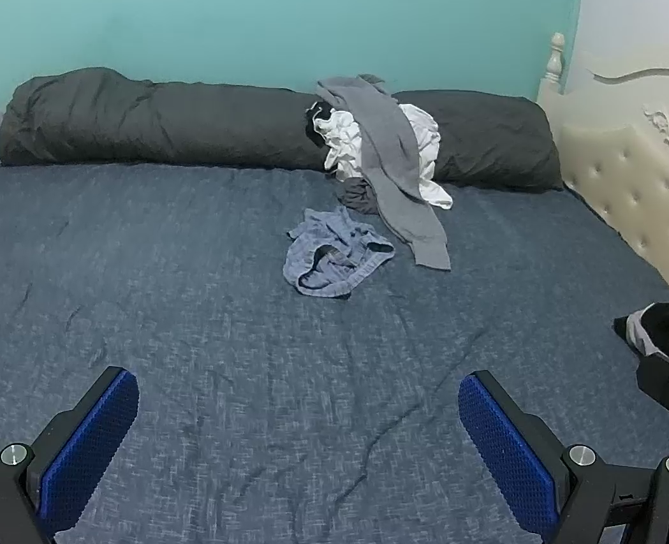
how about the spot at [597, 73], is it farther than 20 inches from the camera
yes

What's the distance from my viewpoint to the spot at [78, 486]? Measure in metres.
Its depth is about 0.067 metres.

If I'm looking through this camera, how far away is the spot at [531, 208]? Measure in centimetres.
109.9 centimetres or so.

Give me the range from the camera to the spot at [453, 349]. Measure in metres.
Roughly 0.620 metres.

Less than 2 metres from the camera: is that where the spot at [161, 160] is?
yes

